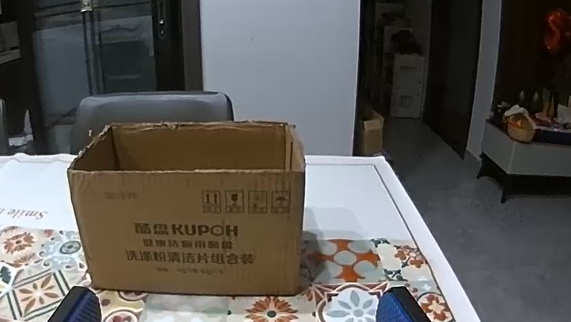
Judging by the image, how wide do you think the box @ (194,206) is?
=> approximately 9.0 inches
